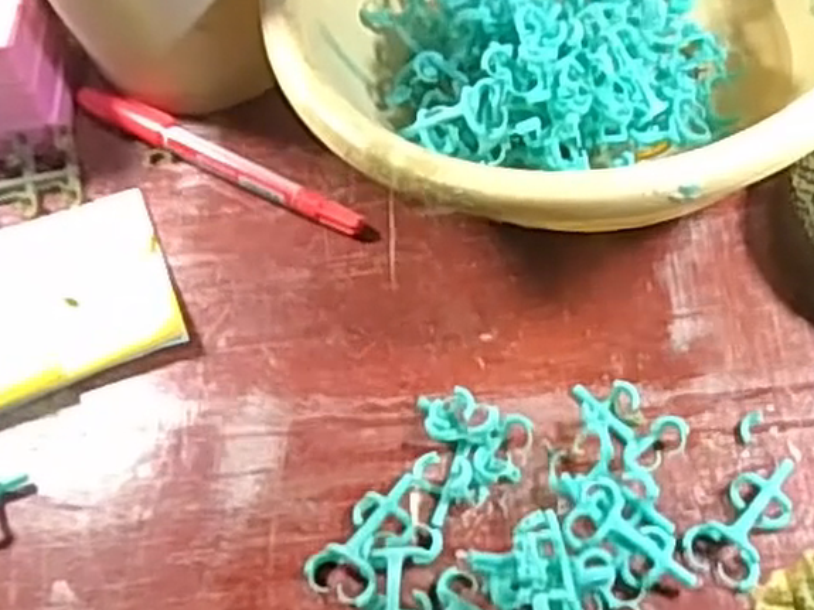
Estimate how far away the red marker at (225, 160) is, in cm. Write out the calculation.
Opposite edges: (78, 91), (377, 235)
Physical span across the line of sight ~ 13.1 cm
Apparent span = sqrt((377 - 78)**2 + (235 - 91)**2) = 332 px
Focal length ~ 1010 px
Distance from the camera = focal length * physical span / apparent span = 1010 * 13.1 / 332 = 39.9 cm
